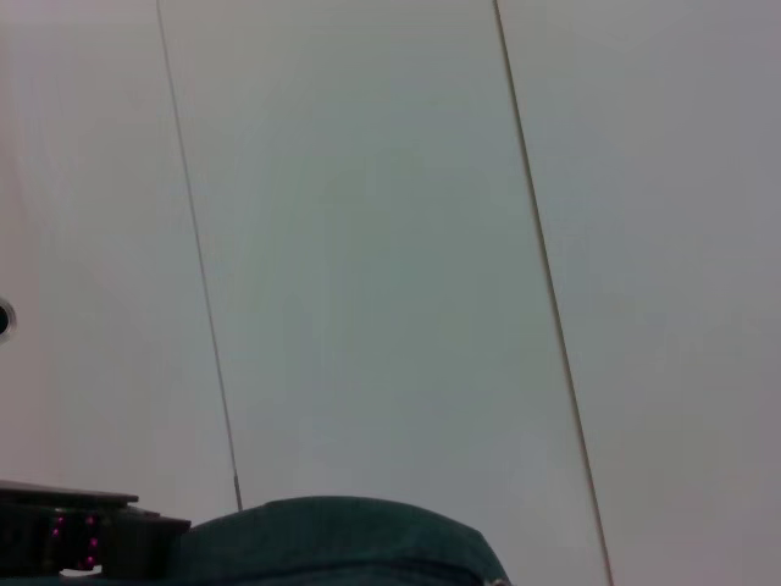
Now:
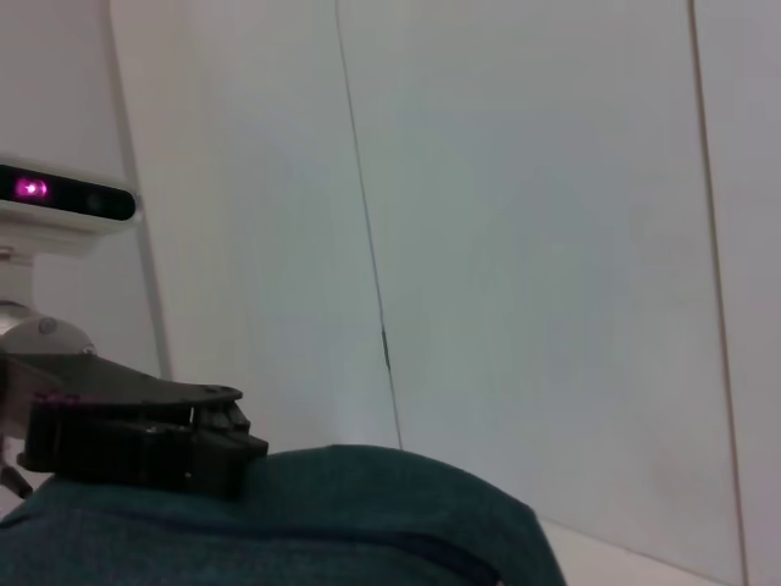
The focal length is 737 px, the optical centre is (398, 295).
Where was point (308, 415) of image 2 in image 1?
out of view
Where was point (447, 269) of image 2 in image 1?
[306, 396]
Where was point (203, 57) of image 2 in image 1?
[26, 210]
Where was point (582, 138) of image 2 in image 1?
[435, 258]
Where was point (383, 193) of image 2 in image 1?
[235, 328]
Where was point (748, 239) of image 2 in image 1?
[589, 333]
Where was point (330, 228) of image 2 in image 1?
[173, 371]
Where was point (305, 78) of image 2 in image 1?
[147, 223]
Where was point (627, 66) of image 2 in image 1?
[470, 194]
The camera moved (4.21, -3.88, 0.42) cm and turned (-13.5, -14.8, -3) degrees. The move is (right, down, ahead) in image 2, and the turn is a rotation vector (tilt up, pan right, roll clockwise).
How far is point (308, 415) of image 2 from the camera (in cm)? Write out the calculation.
In image 1: out of view, so can't triangulate
Depth by eye ≈ 86.7 cm
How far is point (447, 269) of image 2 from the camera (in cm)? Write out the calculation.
In image 1: (306, 396)
Lens distortion: small
Corrected for the turn = (306, 396) rotated by (13.5, 14.8, 3) degrees = (498, 221)
Disparity in x = 498 - 447 = 51 px
Pixels from centre = 498 - 398 = 100 px
Depth = (focal length * move right - pixels from centre * move ahead) / disparity = (737 * 4.21 - 100 * 0.42) / 51 = (3102.77 - 42) / 51 = 3060.77 / 51 = 60.0 cm
